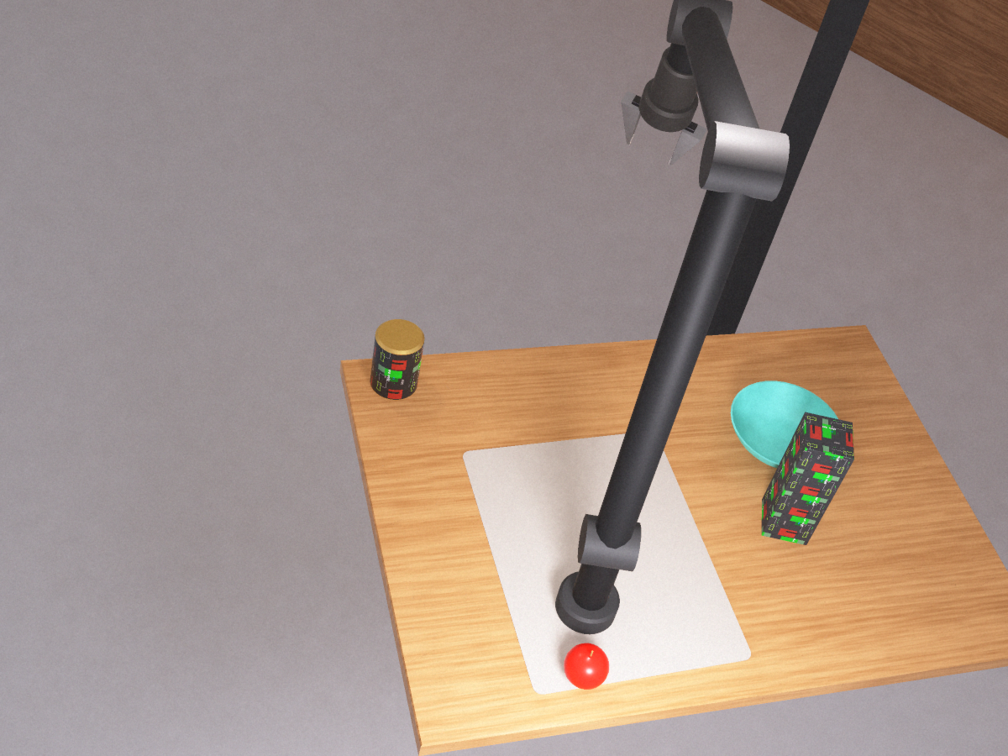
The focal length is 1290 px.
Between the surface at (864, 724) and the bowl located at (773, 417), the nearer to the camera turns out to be the bowl located at (773, 417).
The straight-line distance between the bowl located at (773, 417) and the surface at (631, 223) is 6 feet.
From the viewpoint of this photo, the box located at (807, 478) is 6 feet away.
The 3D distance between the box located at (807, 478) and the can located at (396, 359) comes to 2 feet.
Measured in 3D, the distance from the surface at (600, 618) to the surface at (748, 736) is 4 feet.
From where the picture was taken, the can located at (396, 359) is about 6 feet away.
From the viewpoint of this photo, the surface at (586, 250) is 12 feet away.
